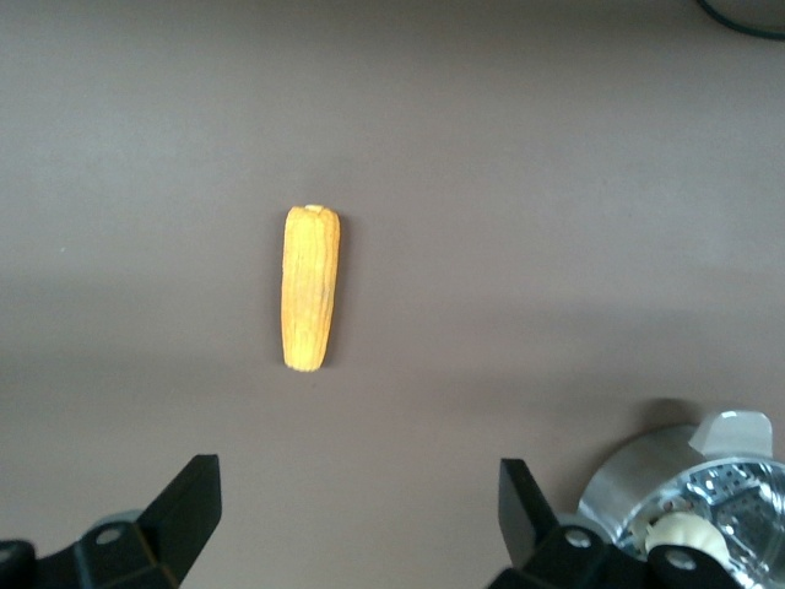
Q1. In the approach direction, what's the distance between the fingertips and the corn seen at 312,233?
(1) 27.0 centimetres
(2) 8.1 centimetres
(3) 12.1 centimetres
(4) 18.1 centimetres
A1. 1

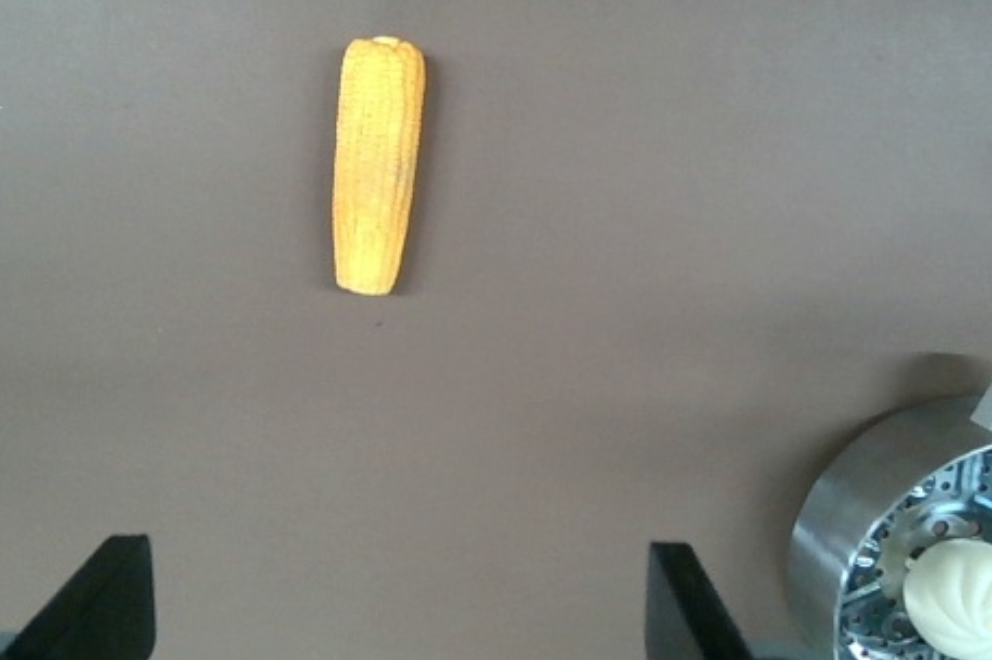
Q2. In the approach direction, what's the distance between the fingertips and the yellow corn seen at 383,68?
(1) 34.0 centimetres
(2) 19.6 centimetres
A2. 1

